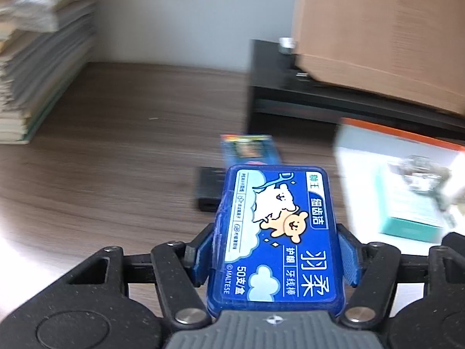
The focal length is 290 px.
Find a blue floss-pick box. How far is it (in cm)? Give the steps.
Pixel: (278, 240)
Edges: (211, 240), (337, 238)
Span in pixels = √((337 − 211)² + (240 − 238)²) = 126 px
True span ≈ 5.7 cm
Depth = focal length × true span / span in pixels = 290 × 5.7 / 126 = 13.1 cm
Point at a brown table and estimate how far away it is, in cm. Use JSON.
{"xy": [105, 171], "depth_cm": 29.5}
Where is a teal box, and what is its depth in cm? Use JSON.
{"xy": [409, 206], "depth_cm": 30.2}
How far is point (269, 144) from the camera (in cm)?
36.0
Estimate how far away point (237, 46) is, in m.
0.520
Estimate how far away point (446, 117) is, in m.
0.413
